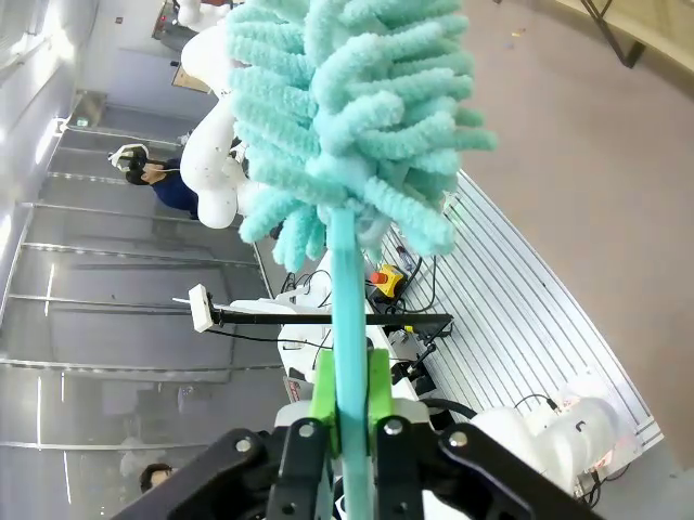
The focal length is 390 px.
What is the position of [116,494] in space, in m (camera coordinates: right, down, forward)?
(-2.004, 1.964, 2.581)

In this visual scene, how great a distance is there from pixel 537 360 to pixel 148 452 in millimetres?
3423

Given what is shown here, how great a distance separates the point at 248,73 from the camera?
0.320 ft

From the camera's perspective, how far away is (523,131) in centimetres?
60.8

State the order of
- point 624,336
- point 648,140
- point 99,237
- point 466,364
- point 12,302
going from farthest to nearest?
point 99,237 → point 12,302 → point 466,364 → point 624,336 → point 648,140

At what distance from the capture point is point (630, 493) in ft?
1.889

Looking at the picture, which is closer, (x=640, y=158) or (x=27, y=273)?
(x=640, y=158)

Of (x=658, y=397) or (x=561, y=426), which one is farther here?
(x=561, y=426)

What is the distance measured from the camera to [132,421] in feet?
9.881

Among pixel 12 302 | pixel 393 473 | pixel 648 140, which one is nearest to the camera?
pixel 393 473

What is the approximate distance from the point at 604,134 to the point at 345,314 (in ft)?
1.971

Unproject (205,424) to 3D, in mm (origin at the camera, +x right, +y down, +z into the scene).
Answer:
(-1340, 1470, 3336)

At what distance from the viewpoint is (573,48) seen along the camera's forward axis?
501 millimetres

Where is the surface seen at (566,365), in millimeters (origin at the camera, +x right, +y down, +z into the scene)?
(464, 206, 725)

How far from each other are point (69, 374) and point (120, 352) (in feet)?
1.886

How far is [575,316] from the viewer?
66.0cm

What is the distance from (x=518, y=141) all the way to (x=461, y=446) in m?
0.651

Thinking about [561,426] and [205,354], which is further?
[205,354]

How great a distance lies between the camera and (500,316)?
0.850 meters

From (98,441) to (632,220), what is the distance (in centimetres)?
382.7

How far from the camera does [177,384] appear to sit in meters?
3.408

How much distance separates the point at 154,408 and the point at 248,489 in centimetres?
376.7

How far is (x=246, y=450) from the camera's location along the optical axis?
0.093 metres
